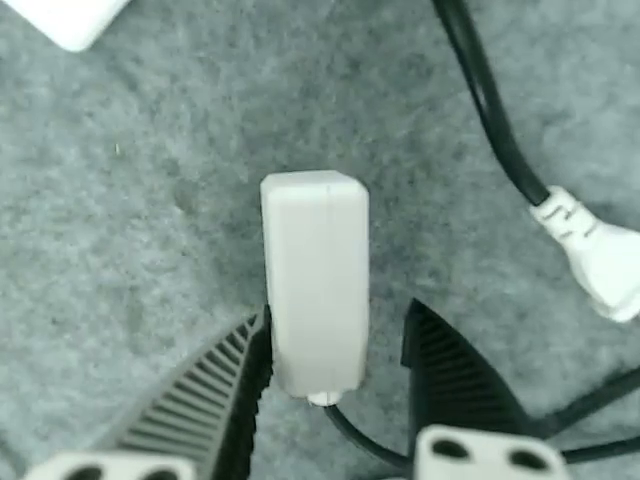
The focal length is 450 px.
how far away is the surface at column 489, row 204 from the camera in this shot

12.4 centimetres.

How far from the surface at column 561, row 314 is the surface at column 503, row 423?

6.4 centimetres.

what depth is the surface at column 296, row 421 at

13.7 centimetres.

Under 4 centimetres from the camera, the outlet socket at column 314, row 251?

No.

From where the camera is, is the surface at column 503, row 423 the more distant one compared to the surface at column 561, row 314?

No.

Straight-line distance, the surface at column 169, row 292 to the outlet socket at column 314, row 251?

5.2 centimetres.

